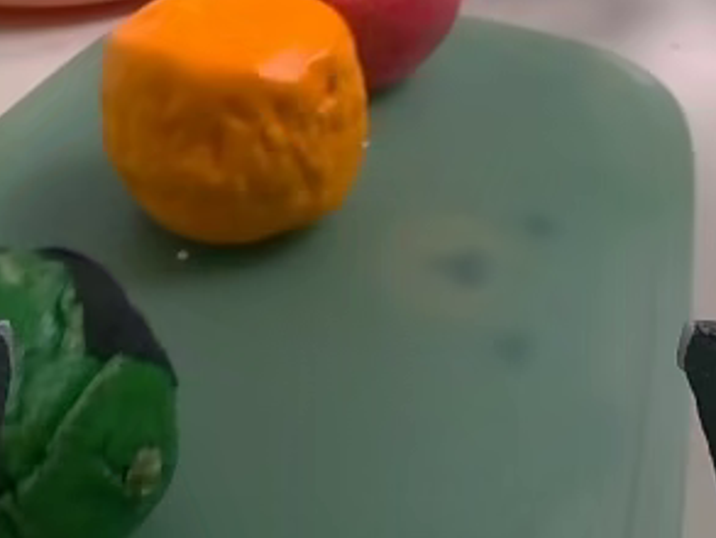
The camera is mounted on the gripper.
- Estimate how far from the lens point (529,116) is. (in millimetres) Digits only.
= 325
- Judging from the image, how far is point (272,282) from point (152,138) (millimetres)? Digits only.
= 48
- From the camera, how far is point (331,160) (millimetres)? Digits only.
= 241
